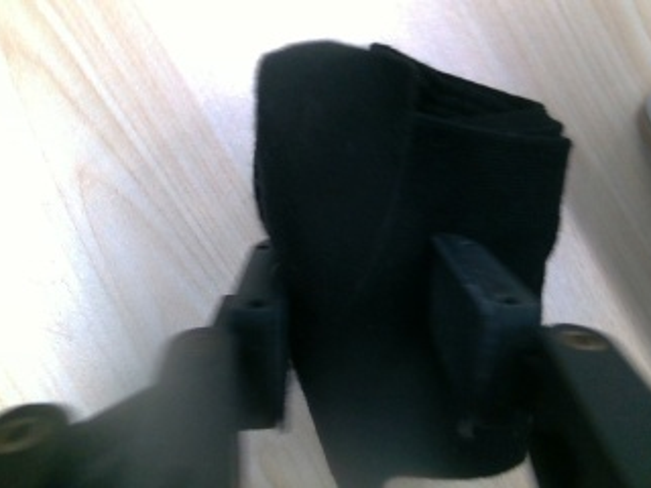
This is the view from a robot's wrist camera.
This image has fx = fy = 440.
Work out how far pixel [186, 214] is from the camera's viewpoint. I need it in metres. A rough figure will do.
0.13m.
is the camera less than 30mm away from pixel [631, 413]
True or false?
False.
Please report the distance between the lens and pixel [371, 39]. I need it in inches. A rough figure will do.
5in.
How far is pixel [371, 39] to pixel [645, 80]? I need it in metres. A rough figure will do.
0.08m.
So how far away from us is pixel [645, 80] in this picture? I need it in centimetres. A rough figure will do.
13cm.
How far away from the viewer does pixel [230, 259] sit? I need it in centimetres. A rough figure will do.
13cm.
